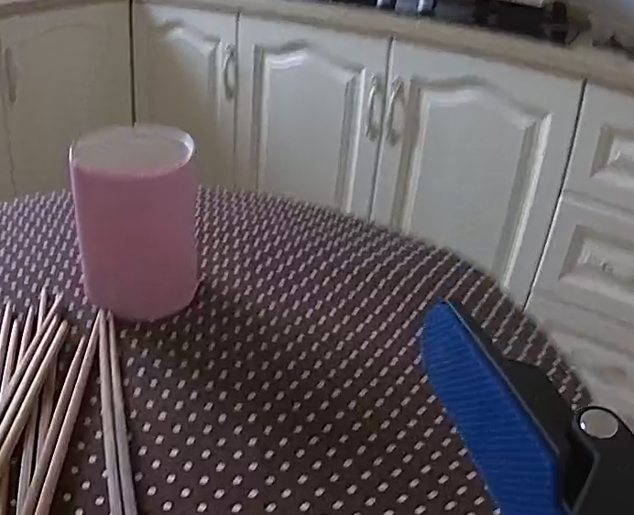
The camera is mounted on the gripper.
1. Distance, the pink cup at pixel 135,221 to the spot at 353,102?
[1] 1669 mm
[2] 2935 mm
[3] 539 mm
[4] 949 mm
4
2. Find the depth of the spot at 264,503.
[1] 46 mm
[2] 151 mm
[3] 274 mm
[4] 83 mm
3
3. What is the distance between the camera and the chopsticks at pixel 47,463?
[1] 131 mm
[2] 265 mm
[3] 65 mm
2
4. What depth would a depth sensor at the camera report for the spot at 84,39?
[1] 694 mm
[2] 1372 mm
2
5. What's the camera depth reading for the pink cup at pixel 135,221?
[1] 344 mm
[2] 612 mm
[3] 193 mm
[4] 1090 mm
1
6. i need the depth for the spot at 428,38
[1] 497 mm
[2] 1052 mm
[3] 2230 mm
[4] 234 mm
2
